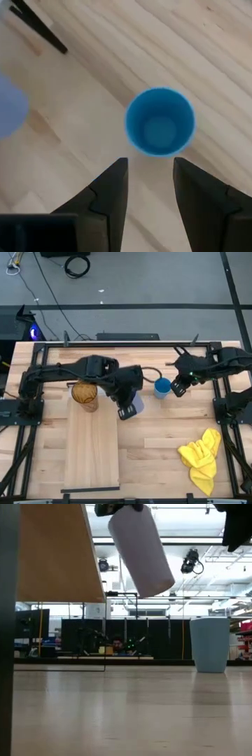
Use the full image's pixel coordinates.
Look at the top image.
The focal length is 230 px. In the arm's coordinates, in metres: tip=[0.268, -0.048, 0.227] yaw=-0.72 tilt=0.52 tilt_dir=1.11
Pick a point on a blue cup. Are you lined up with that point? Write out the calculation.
Blue cup: at (159, 131)
Spot straight below the gripper: (162, 162)
Error right in the picture ≈ -0.005 m
Error up in the picture ≈ 0.048 m
Picture right, in the arm's axes = (cos(yaw), sin(yaw)) = (cos(-0.72), sin(-0.72)) = (0.752, -0.659)
Picture up, in the arm's axes = (-sin(yaw), cos(yaw)) = (0.659, 0.752)
Move = error right × picture right + error up × picture up = -0.005 × (0.752, -0.659) + 0.048 × (0.659, 0.752) = (0.028, 0.039) m
New position = tip + move = (0.268, -0.048) + (0.028, 0.039) = (0.296, -0.009) m
Length of the move = √(0.028² + 0.039²) = 0.048 m
Lined up (within 0.02 m)? 0.048 ≥ 0.02, so no
